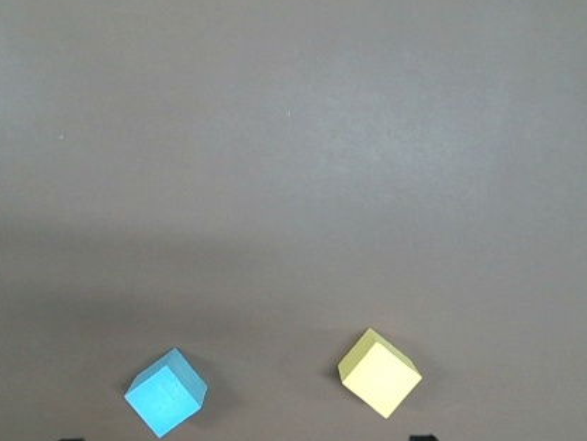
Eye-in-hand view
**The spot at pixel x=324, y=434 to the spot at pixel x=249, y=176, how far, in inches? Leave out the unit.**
12.4

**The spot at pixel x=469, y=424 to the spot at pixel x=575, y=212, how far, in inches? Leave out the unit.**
10.8

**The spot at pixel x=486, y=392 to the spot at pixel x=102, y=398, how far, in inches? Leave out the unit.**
17.8

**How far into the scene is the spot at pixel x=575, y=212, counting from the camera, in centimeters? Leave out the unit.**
61.4

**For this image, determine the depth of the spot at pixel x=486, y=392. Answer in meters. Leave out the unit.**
0.631

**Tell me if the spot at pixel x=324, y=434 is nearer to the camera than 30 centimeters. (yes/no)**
No

